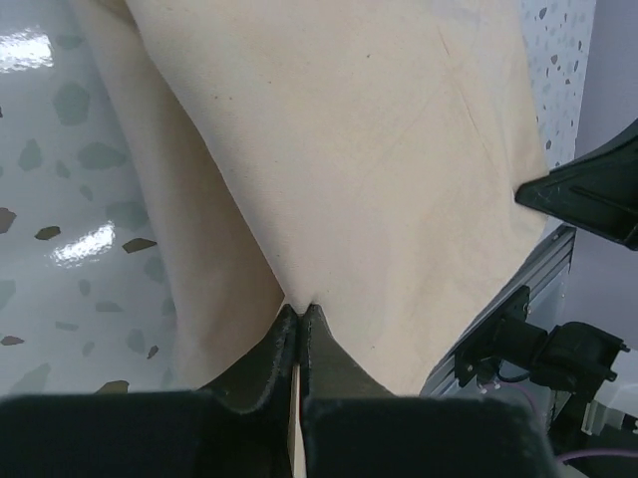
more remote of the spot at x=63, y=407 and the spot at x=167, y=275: The spot at x=167, y=275.
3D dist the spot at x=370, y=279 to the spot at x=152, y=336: 0.139 m.
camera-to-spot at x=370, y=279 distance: 0.196 m.
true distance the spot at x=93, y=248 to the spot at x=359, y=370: 0.176 m.
